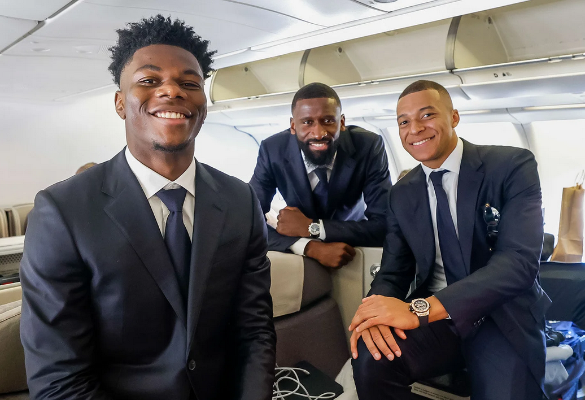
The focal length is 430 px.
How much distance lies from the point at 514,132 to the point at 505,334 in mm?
4880

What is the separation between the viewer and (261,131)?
29.7 ft

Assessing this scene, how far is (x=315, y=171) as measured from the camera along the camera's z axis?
2.98 metres

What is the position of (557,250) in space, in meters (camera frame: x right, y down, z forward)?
(2.34, 0.45, 3.84)

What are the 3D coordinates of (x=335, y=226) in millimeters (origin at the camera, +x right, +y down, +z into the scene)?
(264, 166, 2688)

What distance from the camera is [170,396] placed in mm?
1396

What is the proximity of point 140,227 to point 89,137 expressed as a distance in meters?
6.81

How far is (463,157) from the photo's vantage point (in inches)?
87.1

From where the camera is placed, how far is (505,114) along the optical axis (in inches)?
217

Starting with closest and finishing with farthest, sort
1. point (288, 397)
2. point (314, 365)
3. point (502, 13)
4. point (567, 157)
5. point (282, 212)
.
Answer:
1. point (288, 397)
2. point (314, 365)
3. point (282, 212)
4. point (502, 13)
5. point (567, 157)

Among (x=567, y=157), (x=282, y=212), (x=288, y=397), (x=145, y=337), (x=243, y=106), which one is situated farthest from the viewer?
(x=243, y=106)

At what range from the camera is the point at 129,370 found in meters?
1.39

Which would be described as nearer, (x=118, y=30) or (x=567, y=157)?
(x=118, y=30)

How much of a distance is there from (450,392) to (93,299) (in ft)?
5.88

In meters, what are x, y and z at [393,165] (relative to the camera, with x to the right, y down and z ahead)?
(1.84, -0.62, 7.89)

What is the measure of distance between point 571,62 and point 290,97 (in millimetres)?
3281

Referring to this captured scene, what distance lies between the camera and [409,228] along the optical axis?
7.27ft

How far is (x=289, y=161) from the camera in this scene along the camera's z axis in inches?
120

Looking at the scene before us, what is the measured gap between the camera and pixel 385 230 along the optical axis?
2.75 meters

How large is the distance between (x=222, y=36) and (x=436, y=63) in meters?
2.36

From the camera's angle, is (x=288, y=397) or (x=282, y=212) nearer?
(x=288, y=397)

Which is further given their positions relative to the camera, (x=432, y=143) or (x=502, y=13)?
(x=502, y=13)

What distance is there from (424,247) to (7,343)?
1.80 metres
